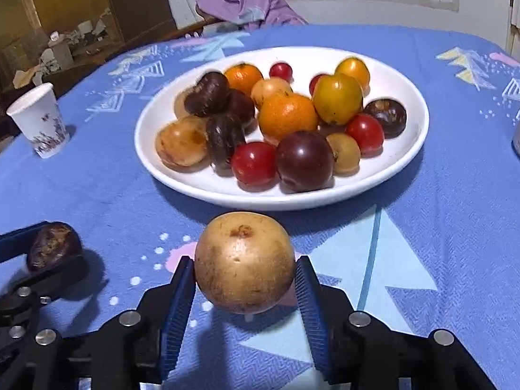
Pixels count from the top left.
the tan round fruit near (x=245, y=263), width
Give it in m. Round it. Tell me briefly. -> The real width of the tan round fruit near (x=245, y=263) is roughly 0.04 metres.
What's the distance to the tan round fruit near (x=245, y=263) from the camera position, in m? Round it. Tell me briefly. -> In camera coordinates, the tan round fruit near (x=245, y=263) has a depth of 0.11 metres.
